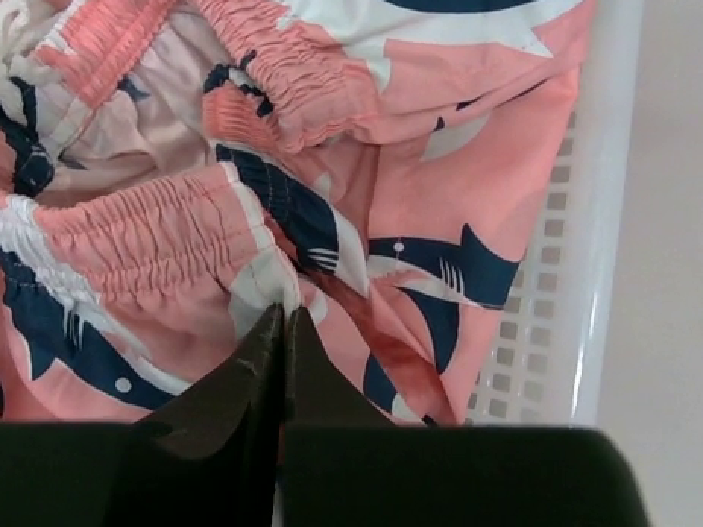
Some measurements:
- In terms of depth, which comes first from the camera: pixel x=173, y=99 or the basket at pixel x=565, y=263?
- Pixel x=173, y=99.
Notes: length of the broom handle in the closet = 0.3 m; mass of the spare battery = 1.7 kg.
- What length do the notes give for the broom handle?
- 0.3 m
- depth from camera for the shorts at pixel x=146, y=231
In m, please. A rough figure will do.
- About 0.14 meters.
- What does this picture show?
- A dark gripper is over pink clothing with a navy and white shark print, lying in a white plastic basket with small square holes.
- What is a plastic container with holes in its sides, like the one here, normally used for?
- Holding and carrying things, such as laundry
- distance from camera to pixel x=175, y=265, in m? A rough figure will do.
- About 0.15 meters.
